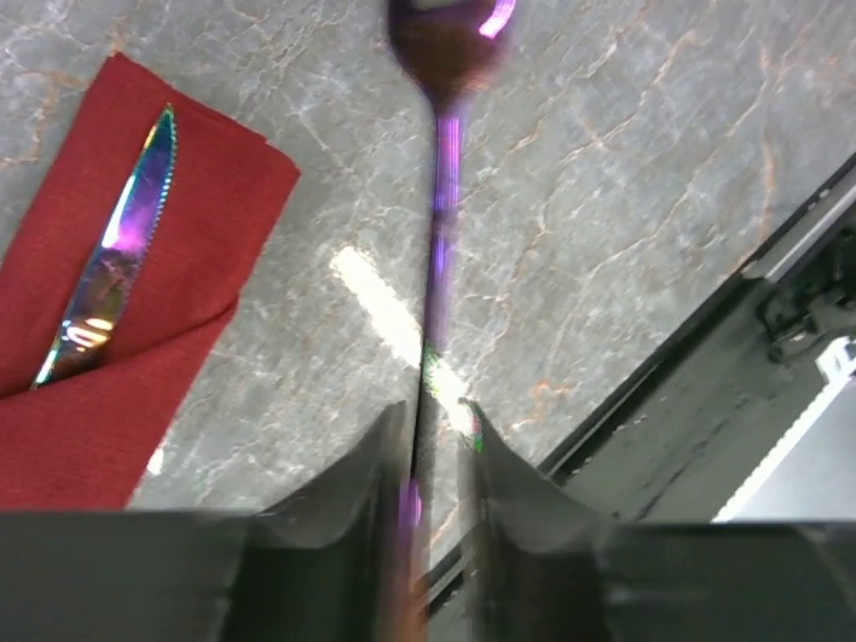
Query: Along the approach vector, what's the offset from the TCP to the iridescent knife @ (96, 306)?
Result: about 8.4 cm
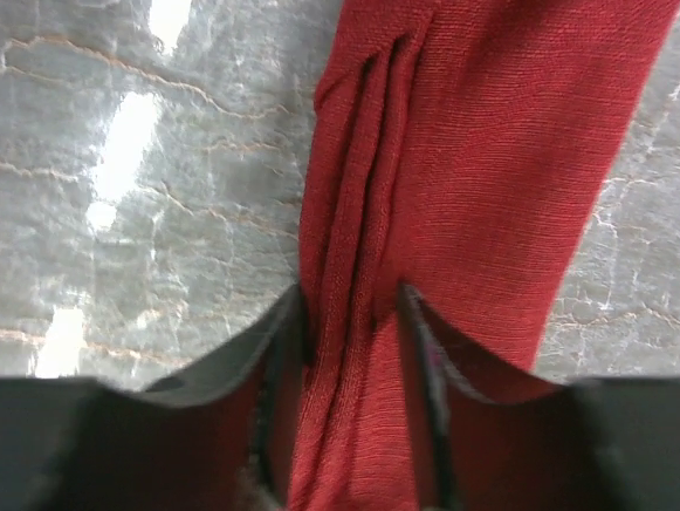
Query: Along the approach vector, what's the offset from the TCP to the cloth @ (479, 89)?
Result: about 3.5 cm
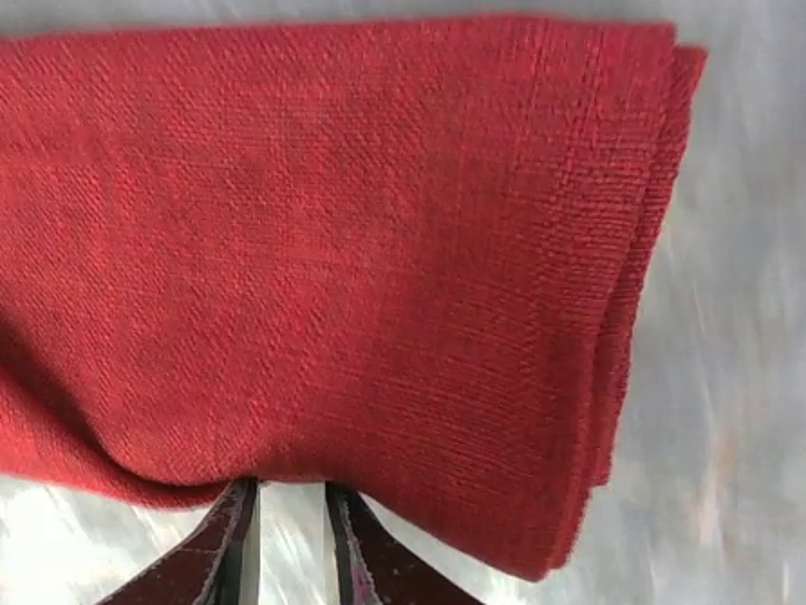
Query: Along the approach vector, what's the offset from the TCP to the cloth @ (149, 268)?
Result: about 2.4 cm
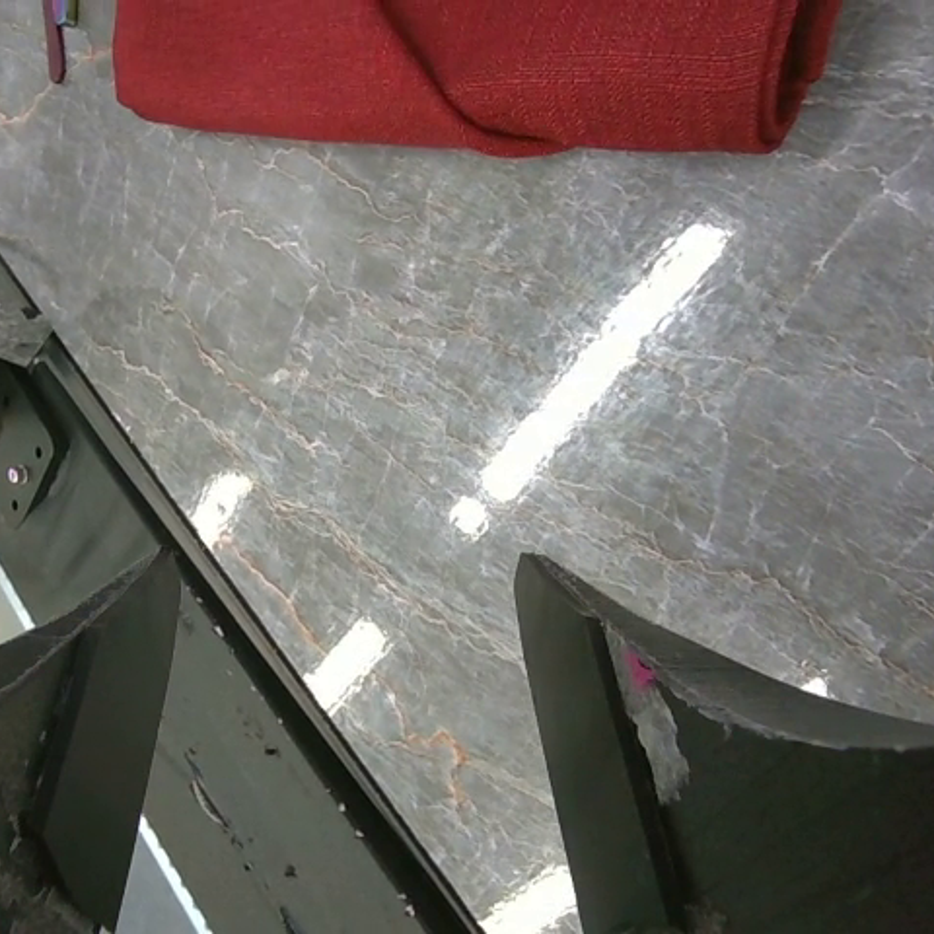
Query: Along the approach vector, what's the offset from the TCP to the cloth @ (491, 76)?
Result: about 13.3 cm
